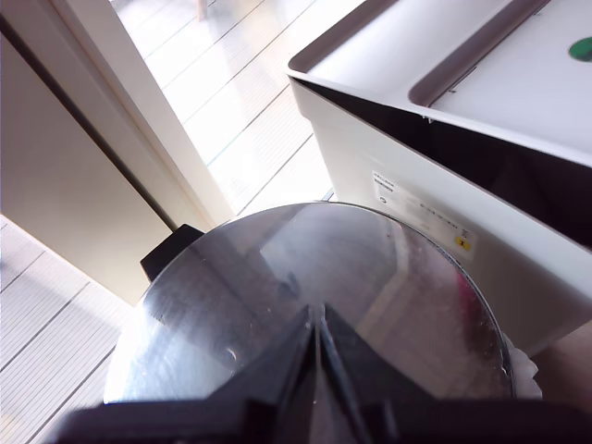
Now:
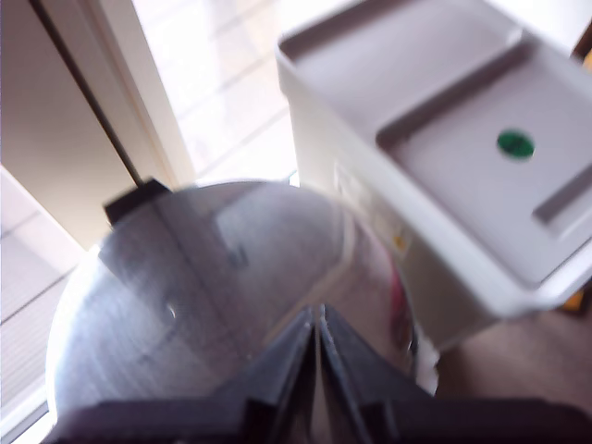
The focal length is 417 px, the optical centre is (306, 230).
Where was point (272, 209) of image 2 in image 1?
[313, 231]
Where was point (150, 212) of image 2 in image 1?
[188, 254]
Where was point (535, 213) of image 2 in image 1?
out of view
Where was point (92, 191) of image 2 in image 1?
[135, 246]
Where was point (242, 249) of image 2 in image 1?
[289, 278]
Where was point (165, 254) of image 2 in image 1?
[210, 297]
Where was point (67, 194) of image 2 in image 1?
[111, 252]
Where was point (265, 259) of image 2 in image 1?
[315, 285]
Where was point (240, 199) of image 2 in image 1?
[278, 227]
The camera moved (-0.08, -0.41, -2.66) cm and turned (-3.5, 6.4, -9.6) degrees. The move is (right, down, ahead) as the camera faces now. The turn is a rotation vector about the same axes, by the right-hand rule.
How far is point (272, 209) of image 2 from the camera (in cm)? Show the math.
Same point in image 1: (313, 231)
Lens distortion: small
Without the rotation = (313, 231) rotated by (3.5, -6.4, 9.6) degrees = (268, 203)
Parallax in y = 203 - 209 = -6 px, too small to triangulate
Estimated depth ≈ 38.5 cm
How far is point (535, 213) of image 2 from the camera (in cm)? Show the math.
Same point in image 1: out of view, so can't triangulate
Estimated depth ≈ 37.5 cm
